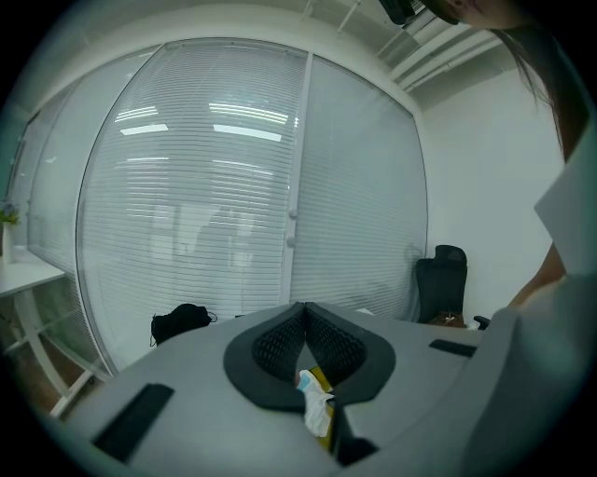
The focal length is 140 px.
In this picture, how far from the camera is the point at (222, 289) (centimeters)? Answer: 46.6 centimeters
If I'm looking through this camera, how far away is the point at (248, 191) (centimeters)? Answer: 48.9 centimeters
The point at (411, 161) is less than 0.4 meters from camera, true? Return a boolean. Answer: false
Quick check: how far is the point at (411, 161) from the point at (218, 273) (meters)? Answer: 1.411 meters
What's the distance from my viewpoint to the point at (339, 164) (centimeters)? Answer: 61.5 centimeters
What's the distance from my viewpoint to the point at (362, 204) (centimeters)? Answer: 66.4 centimeters
